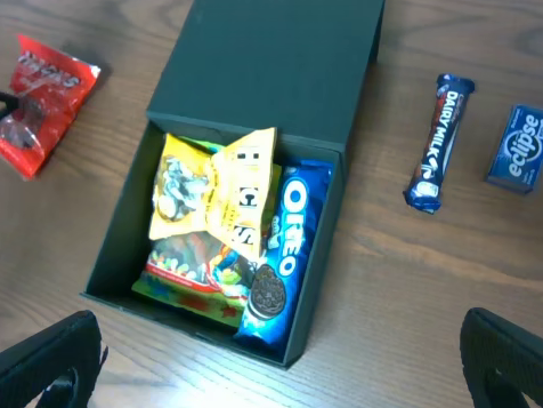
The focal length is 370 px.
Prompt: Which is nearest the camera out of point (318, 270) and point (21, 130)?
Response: point (318, 270)

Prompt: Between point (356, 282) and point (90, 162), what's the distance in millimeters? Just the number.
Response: 355

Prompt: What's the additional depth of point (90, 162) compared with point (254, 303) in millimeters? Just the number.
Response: 152

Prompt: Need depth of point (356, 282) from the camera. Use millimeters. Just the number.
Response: 360

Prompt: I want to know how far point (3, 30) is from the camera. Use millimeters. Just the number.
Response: 574

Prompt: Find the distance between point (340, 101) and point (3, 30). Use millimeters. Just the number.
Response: 568

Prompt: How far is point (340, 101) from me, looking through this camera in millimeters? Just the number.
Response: 324

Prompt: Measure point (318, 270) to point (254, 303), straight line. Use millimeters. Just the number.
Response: 65

